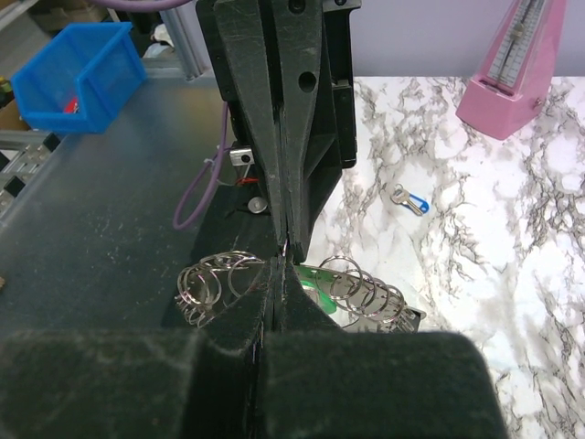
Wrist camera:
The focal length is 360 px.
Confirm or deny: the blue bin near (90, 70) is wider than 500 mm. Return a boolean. false
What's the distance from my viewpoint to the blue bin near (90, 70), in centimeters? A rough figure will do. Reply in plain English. The z-distance from the camera to the blue bin near (90, 70) is 65 cm.
